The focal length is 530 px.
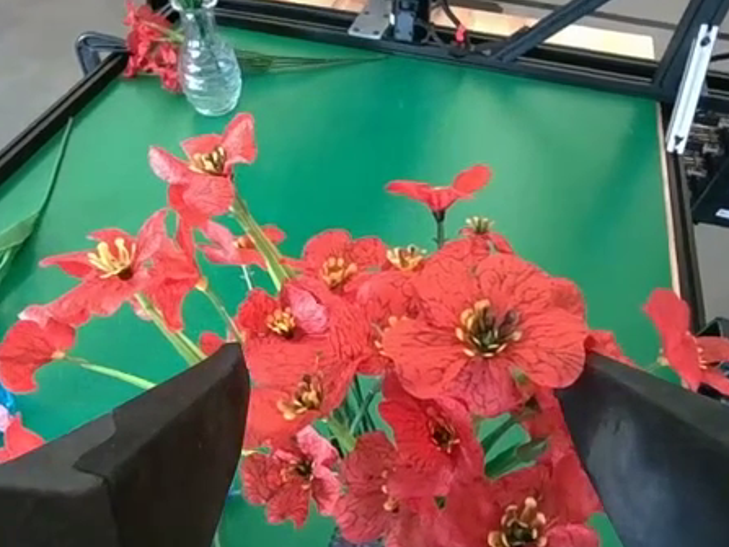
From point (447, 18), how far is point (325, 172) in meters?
0.350

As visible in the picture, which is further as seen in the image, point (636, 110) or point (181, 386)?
point (636, 110)

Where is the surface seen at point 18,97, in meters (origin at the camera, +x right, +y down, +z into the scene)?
(-1.448, -0.738, 2.181)

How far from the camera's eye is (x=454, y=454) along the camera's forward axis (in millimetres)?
114

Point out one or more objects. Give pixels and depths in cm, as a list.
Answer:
- red blossoms (462, 330): 10.5 cm

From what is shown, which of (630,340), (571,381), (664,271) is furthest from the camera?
(664,271)

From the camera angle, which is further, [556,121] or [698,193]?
[698,193]

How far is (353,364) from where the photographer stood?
130 mm

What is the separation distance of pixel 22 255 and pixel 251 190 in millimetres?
239

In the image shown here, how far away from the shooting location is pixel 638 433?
0.265ft

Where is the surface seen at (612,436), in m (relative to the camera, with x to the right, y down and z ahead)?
(0.041, 0.027, 0.087)

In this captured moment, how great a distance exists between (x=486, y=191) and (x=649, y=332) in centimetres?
22.4

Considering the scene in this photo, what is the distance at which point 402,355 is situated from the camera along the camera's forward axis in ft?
0.345

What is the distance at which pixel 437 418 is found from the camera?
0.379 feet

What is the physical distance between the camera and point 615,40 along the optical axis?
0.800 metres

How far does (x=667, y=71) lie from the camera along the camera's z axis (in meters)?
0.695

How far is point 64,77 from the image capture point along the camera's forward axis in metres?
2.270

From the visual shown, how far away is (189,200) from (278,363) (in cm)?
5.0
